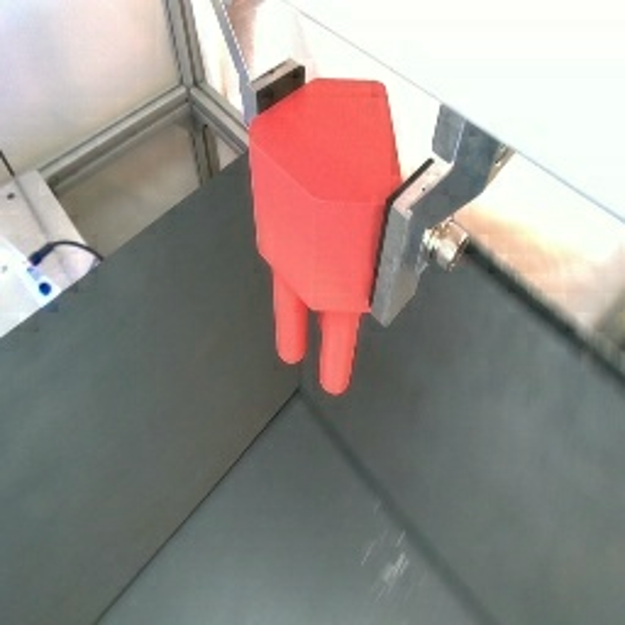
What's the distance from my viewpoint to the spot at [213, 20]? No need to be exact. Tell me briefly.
69 centimeters.
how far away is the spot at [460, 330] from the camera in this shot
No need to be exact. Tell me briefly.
37 centimeters from the camera.
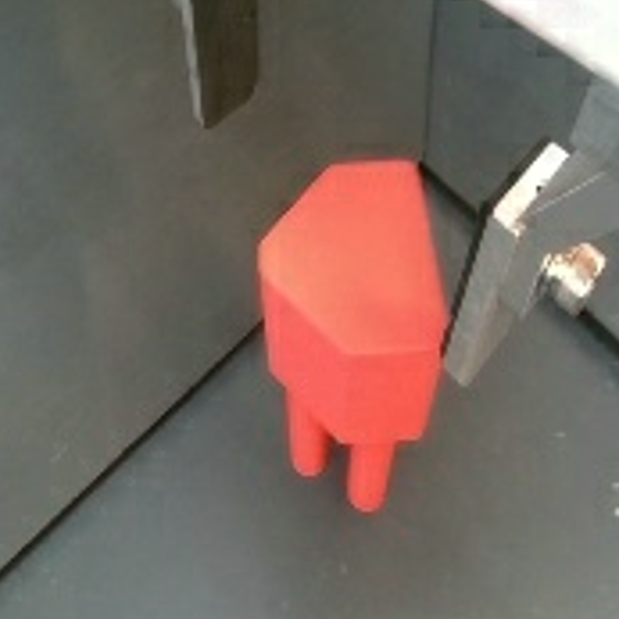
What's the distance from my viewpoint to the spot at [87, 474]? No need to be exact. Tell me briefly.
23 centimeters.
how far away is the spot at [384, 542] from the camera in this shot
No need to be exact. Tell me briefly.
22 centimeters from the camera.
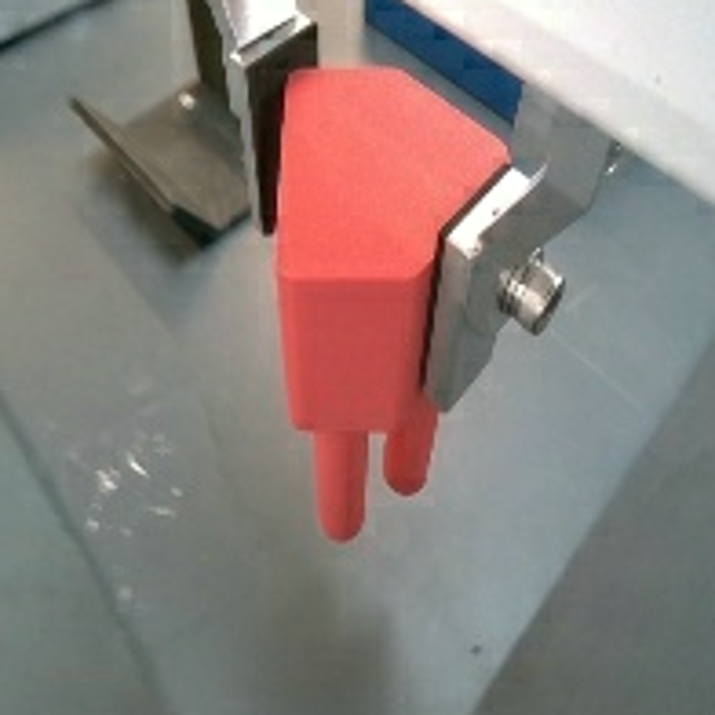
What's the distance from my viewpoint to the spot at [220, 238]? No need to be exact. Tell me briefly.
36 centimeters.
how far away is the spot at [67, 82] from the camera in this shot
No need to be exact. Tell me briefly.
45 centimeters from the camera.
